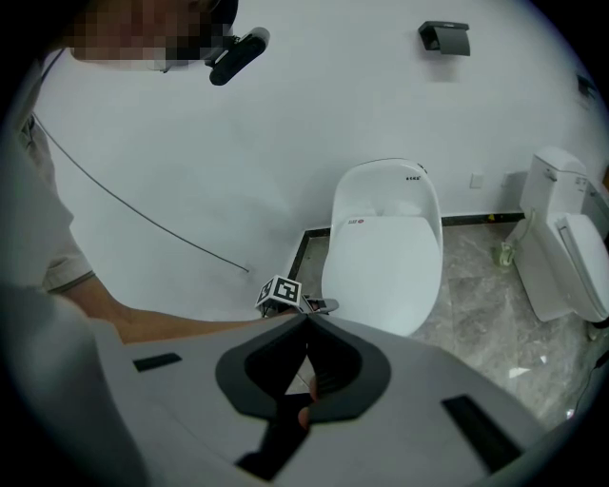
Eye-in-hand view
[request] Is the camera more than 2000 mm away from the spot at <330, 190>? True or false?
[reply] false
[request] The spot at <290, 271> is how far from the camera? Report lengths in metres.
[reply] Its depth is about 1.053 m.
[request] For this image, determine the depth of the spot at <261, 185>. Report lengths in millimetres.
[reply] Its depth is about 838 mm.
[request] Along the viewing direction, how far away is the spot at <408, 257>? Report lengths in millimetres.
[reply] That's 378 mm.
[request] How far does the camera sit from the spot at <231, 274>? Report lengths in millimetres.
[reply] Close to 655 mm.
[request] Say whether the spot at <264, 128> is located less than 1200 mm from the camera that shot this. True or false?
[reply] true
